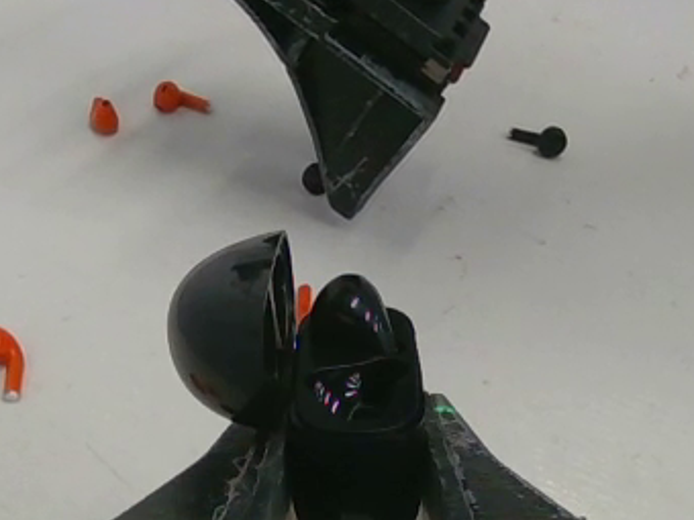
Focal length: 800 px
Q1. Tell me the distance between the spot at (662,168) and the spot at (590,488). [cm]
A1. Estimated: 21 centimetres.

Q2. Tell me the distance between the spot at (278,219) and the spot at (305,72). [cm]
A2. Estimated: 8 centimetres.

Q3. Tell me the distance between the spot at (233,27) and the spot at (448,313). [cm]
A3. Estimated: 27 centimetres.

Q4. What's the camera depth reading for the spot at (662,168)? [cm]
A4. 43 centimetres from the camera.

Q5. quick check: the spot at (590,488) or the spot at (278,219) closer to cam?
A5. The spot at (590,488) is closer.

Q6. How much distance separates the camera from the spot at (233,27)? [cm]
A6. The spot at (233,27) sits about 52 centimetres away.

